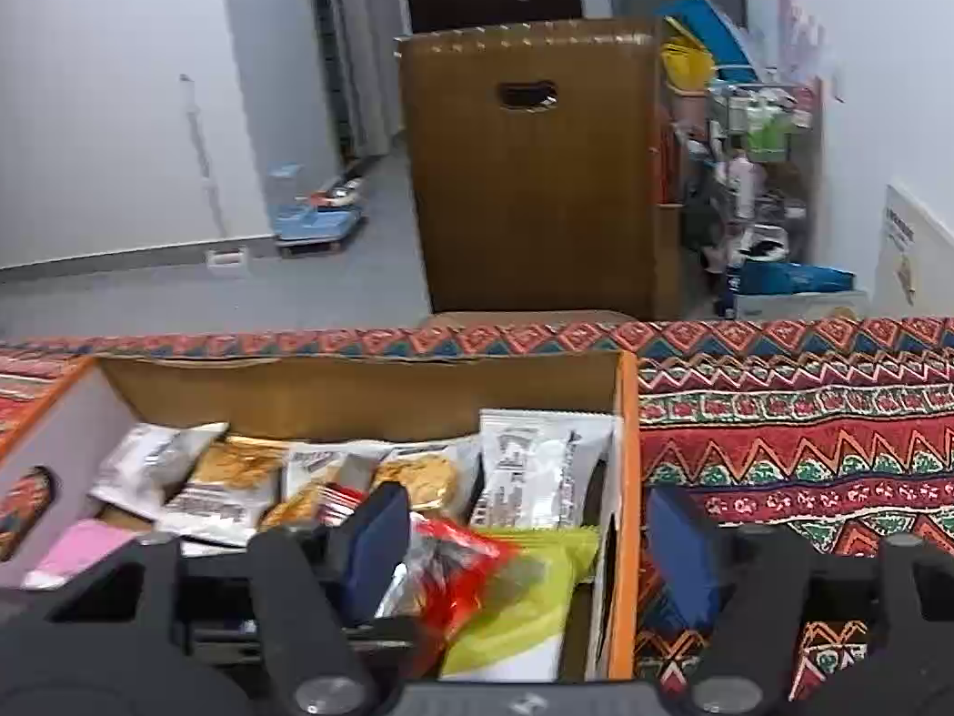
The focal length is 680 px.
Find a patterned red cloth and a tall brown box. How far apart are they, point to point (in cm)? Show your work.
Patterned red cloth: pixel (891, 428), depth ≈ 34.1 cm
Tall brown box: pixel (529, 171), depth ≈ 98.6 cm
Offset across the image ≈ 36.2 cm
Depth offset = 98.6 - 34.1 = 64.5 cm
Distance = √(offset across the image² + depth offset²) = √(36.2² + 64.5²) = 74.0 cm
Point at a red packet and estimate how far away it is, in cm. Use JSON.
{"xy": [463, 569], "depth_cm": 25.2}
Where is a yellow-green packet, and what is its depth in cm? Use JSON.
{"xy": [520, 609], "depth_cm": 24.7}
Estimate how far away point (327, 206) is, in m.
2.808
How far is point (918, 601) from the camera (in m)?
0.067
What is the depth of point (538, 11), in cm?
409.0
